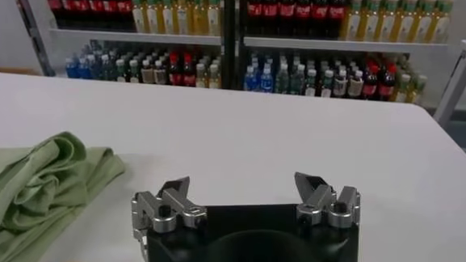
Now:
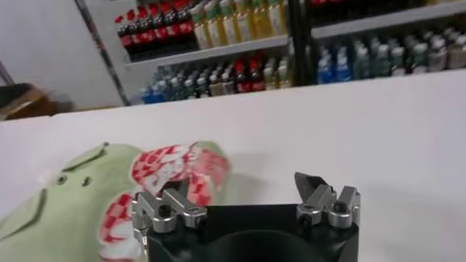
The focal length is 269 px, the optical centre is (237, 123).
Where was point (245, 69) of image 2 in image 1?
[179, 60]
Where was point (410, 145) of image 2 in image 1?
[265, 148]
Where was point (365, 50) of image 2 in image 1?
[286, 66]
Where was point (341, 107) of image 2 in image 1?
[230, 110]
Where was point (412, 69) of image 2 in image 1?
[321, 90]
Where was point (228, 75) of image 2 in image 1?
[162, 63]
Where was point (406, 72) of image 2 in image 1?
[316, 91]
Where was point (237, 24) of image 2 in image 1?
[177, 16]
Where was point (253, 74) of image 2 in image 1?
[186, 67]
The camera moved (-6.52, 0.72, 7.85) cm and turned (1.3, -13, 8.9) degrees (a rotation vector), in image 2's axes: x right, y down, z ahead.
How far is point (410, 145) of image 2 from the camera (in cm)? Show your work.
In image 1: (265, 148)
Lens distortion: small
Without the rotation = (265, 148) rotated by (-1.3, 13, -8.9) degrees = (334, 146)
Parallax in x = 334 - 410 = -76 px
Pixels from centre = 334 - 237 = 97 px
Depth = (focal length * move right - pixels from centre * move ahead) / parallax = (269 * (-6.52) - 97 * 7.85) / (-76) = (-1753.88 - 761.45) / (-76) = -2515.33 / (-76) = 33.1 cm
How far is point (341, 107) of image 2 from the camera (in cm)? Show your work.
In image 1: (230, 110)
Lens distortion: small
Without the rotation = (230, 110) rotated by (-1.3, 13, -8.9) degrees = (290, 112)
Parallax in x = 290 - 341 = -51 px
Pixels from centre = 290 - 237 = 53 px
Depth = (focal length * move right - pixels from centre * move ahead) / parallax = (269 * (-6.52) - 53 * 7.85) / (-51) = (-1753.88 - 416.05) / (-51) = -2169.93 / (-51) = 42.5 cm
